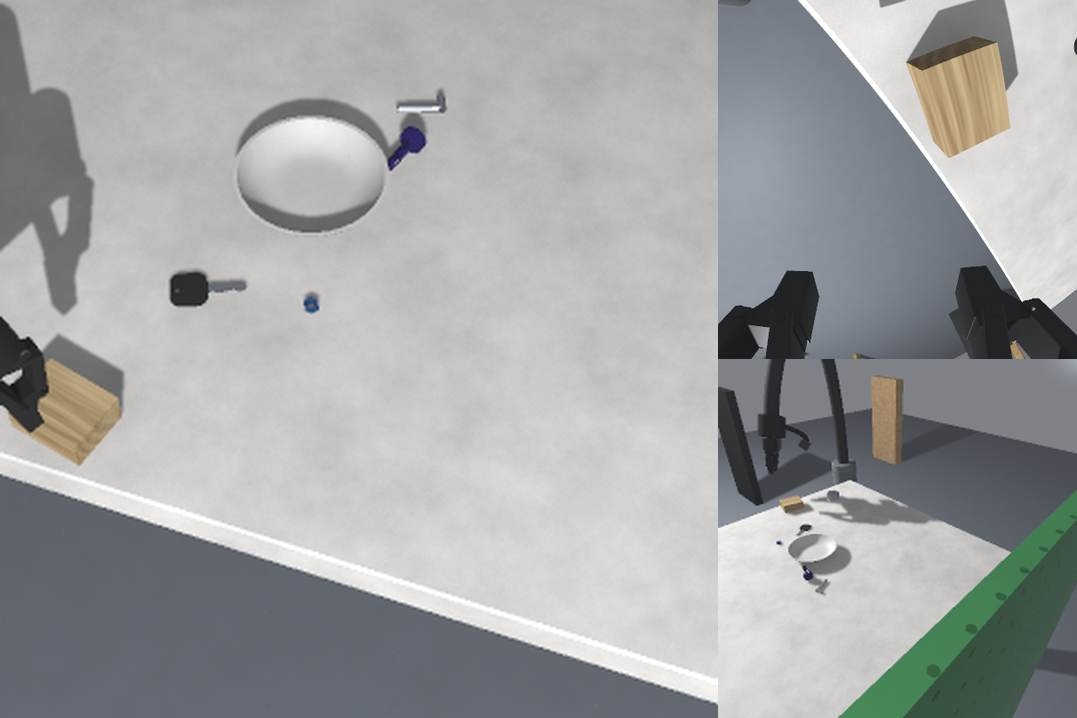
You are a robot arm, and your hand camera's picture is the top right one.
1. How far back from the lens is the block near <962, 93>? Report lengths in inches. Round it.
5 inches
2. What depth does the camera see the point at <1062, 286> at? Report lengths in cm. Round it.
47 centimeters
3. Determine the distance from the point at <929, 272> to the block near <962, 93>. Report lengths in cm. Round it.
200 centimeters
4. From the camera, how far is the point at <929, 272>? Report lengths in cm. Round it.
198 centimeters
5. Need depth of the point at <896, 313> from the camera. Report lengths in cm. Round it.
222 centimeters
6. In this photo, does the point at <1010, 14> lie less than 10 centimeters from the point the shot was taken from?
nope
